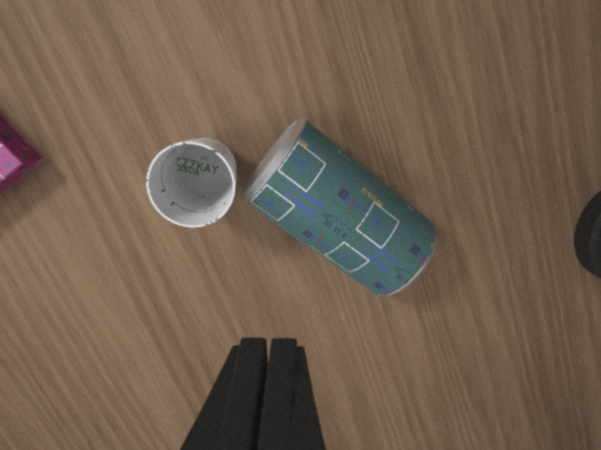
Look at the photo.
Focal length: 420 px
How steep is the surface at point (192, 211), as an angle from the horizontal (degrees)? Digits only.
87
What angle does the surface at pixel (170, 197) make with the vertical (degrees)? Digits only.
3
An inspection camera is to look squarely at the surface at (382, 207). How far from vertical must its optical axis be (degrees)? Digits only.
37
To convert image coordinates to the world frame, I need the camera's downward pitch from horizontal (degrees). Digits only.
73
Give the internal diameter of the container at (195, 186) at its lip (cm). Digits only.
4.7
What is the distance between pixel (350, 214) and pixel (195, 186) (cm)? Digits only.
11.9
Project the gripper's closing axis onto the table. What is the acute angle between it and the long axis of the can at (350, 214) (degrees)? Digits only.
38
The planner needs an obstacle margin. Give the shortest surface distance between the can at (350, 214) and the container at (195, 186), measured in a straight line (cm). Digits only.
0.6
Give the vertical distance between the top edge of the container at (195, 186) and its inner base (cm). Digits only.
6.7
